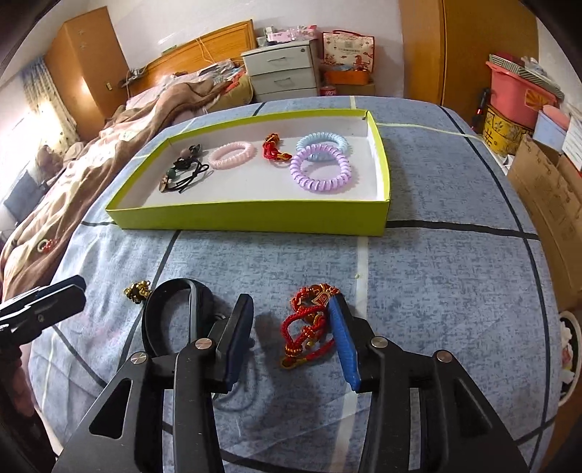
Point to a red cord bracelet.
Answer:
(309, 324)

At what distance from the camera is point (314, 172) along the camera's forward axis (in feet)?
0.643

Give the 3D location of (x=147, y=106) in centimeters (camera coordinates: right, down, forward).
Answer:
(-90.9, -84.1, 103.3)

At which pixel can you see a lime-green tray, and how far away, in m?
(251, 219), 0.152 m

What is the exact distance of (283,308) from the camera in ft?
0.417

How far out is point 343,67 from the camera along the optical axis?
1152 millimetres

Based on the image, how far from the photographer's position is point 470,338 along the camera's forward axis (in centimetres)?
8.9

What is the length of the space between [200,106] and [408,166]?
99.9 centimetres

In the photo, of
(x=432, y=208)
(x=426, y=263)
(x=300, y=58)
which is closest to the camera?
(x=426, y=263)

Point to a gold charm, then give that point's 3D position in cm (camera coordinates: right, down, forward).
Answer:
(137, 290), at (-11.9, 4.0, 14.1)

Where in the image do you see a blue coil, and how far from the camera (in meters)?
(319, 138), 0.228 meters

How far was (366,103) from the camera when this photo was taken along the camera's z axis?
0.286 metres

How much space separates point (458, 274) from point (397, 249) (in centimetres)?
4.7

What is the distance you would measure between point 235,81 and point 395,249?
140.4cm

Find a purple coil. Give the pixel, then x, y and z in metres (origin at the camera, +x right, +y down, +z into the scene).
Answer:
(320,168), at (0.027, -0.063, 0.199)

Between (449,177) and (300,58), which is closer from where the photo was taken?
(449,177)

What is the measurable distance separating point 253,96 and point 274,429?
1491 mm

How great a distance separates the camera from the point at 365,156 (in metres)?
0.201

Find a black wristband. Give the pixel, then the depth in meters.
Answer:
[174,310], 0.136 meters

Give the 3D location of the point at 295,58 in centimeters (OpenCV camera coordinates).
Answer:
(2.8, -98.4, 94.5)

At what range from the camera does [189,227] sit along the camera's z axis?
0.577ft

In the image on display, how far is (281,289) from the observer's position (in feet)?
0.442

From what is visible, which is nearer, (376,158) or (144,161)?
(376,158)
